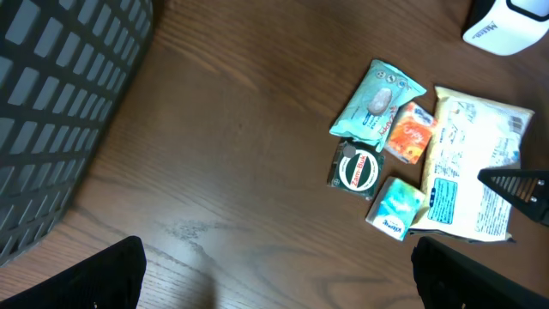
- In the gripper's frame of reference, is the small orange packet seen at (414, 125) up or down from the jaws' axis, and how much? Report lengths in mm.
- 60 mm down
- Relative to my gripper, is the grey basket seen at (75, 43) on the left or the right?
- Left
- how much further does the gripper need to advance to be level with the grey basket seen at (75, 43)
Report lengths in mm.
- About 153 mm
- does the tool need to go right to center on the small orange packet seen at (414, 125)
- Yes
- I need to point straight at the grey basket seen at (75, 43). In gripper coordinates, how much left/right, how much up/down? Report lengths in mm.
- 152 mm left, 56 mm up
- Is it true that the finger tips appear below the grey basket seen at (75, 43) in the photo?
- Yes
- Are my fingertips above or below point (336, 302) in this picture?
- Above
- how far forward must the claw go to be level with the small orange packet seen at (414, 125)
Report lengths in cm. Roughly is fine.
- About 29 cm
